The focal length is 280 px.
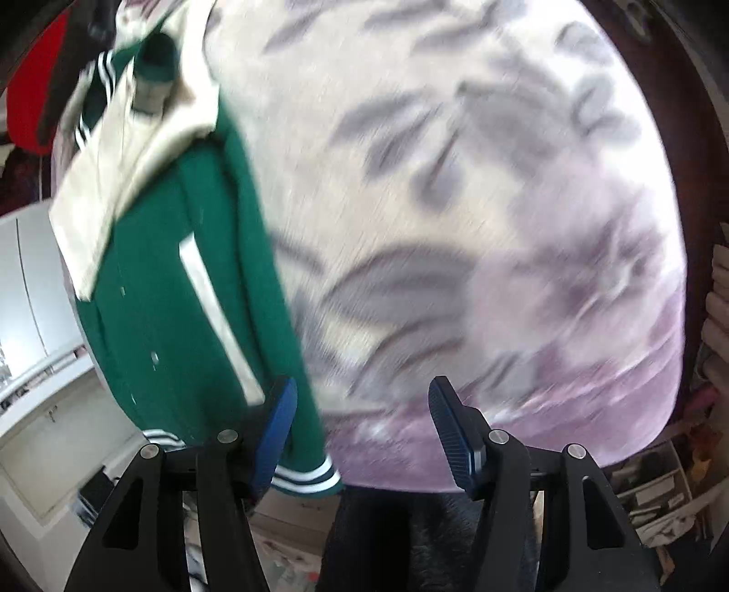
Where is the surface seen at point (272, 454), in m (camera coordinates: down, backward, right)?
(0.048, -0.079, -0.030)

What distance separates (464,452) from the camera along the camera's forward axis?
0.237 ft

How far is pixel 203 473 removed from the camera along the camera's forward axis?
57mm

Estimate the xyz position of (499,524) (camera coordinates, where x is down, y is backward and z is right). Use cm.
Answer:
(4.7, -4.3, 2.9)

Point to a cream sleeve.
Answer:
(119,150)

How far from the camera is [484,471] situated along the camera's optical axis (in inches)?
2.58

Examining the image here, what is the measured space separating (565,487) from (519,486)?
0.052 feet

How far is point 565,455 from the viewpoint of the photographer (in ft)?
0.199

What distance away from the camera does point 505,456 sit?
0.065 m

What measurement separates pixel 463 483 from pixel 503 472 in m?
0.015

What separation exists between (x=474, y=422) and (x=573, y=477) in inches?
1.54

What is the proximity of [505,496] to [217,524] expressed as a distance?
67 mm

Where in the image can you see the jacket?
(182,319)

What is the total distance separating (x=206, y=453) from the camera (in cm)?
6.5

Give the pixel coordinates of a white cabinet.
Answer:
(38, 359)

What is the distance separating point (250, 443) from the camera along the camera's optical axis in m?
0.073

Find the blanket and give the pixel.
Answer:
(456, 228)

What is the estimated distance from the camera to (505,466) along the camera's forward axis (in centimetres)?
6.1
